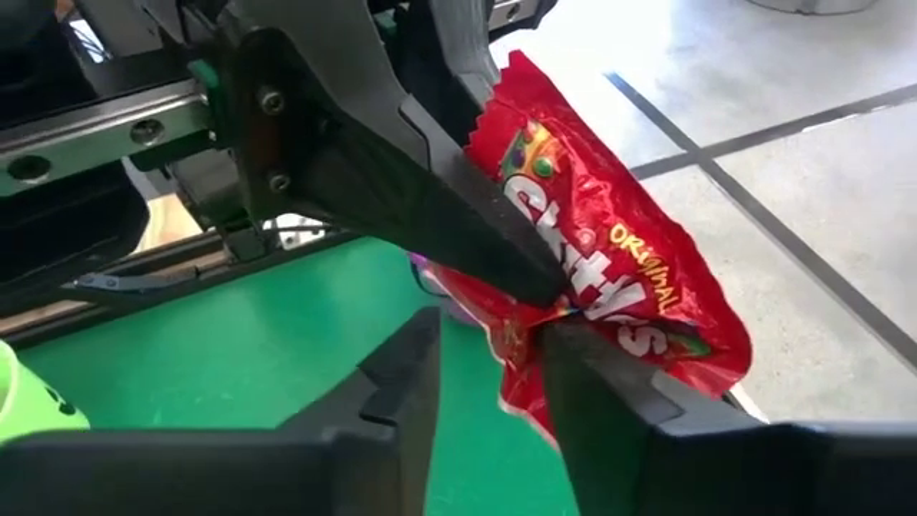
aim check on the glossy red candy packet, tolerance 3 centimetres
nope
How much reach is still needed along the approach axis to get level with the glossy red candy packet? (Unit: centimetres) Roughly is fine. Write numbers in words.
one centimetre
